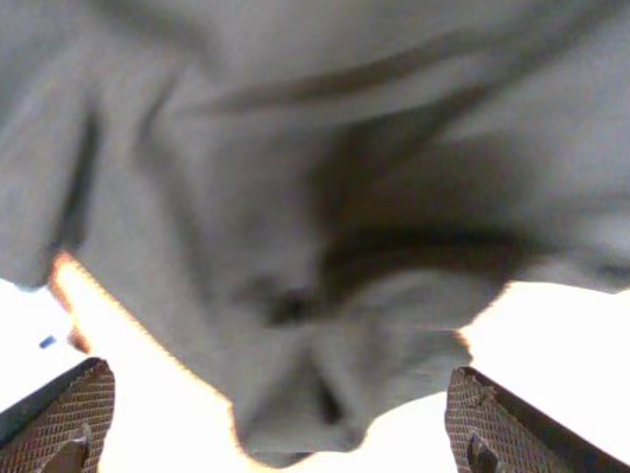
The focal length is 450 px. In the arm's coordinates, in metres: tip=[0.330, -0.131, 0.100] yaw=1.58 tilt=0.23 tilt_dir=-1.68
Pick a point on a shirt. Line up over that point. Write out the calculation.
Shirt: at (296, 180)
Where the gripper would land: (341, 201)
Error right in the picture: about -0.020 m
Error up in the picture: about 0.007 m
Picture right, in the arm's axes = (cos(yaw), sin(yaw)) = (cos(1.58), sin(1.58)) = (-0.009, 1.000)
Picture up, in the arm's axes = (-sin(yaw), cos(yaw)) = (-1.000, -0.009)
Move = error right * picture right + error up * picture up = -0.020 * (-0.009, 1.000) + 0.007 * (-1.000, -0.009) = (-0.007, -0.020) m
Target = tip + move = (0.330, -0.131) + (-0.007, -0.020) = (0.323, -0.151) m
Distance to move = sqrt((-0.007)^2 + (-0.020)^2) = 0.021 m
Lined up before moving (within 0.02 m)? 0.021 >= 0.02, so no
